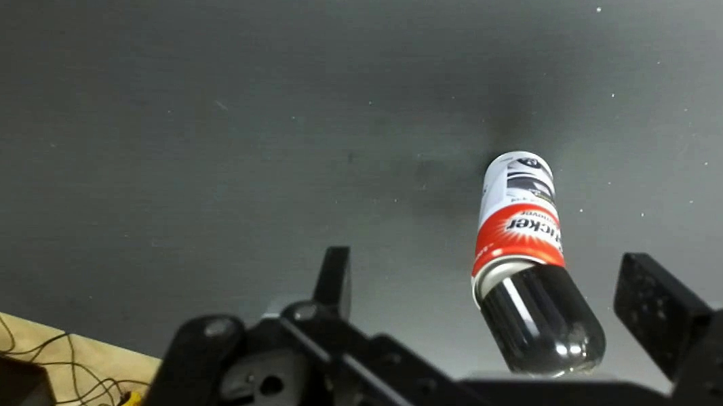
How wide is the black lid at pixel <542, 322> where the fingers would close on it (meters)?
0.049

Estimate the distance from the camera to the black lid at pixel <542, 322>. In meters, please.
0.247

